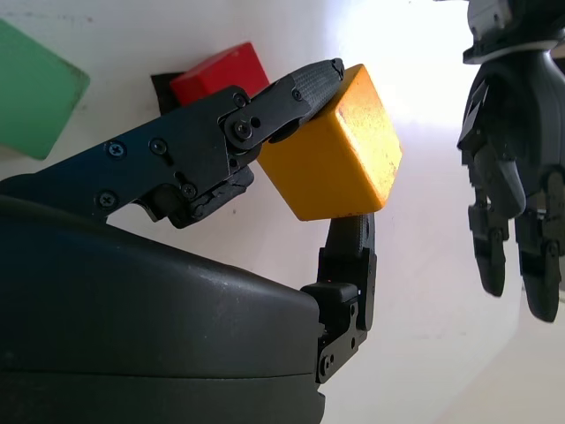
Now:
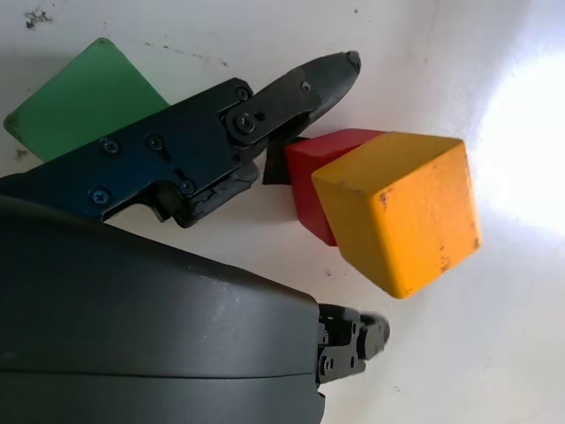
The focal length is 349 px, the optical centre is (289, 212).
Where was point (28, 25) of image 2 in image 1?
out of view
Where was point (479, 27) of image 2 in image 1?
out of view
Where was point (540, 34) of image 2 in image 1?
out of view
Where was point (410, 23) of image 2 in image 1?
out of view
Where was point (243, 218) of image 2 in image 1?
hidden
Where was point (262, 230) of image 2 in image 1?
hidden
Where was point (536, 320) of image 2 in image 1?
[420, 186]
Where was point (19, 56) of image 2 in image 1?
out of view
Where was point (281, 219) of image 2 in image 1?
hidden
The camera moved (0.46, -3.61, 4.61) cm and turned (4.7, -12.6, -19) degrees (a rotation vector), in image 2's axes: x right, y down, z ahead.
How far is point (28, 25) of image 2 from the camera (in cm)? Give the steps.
In image 1: out of view, so can't triangulate
Estimated depth ~ 14.8 cm
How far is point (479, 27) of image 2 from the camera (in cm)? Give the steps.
In image 1: out of view, so can't triangulate
Estimated depth ~ 22.5 cm
